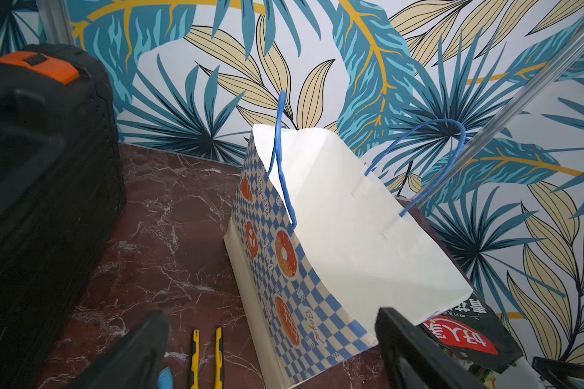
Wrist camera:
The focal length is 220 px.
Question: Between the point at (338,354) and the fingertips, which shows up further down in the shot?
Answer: In the shot, the point at (338,354) appears further down.

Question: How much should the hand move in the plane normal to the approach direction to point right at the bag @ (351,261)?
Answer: In the tool frame, pointing the fingers straight at the bag @ (351,261) calls for a shift of 5.3 inches to the right and 6.8 inches down.

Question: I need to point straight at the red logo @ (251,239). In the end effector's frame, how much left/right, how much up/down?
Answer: Aligning the claw with the red logo @ (251,239) in the tool frame takes 1.2 inches to the left and 4.4 inches down.

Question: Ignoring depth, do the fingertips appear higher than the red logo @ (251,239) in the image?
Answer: No.

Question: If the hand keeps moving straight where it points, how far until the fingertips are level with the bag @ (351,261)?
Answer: 8.5 inches forward.

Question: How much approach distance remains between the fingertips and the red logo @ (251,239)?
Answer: I'd say 7.6 inches.

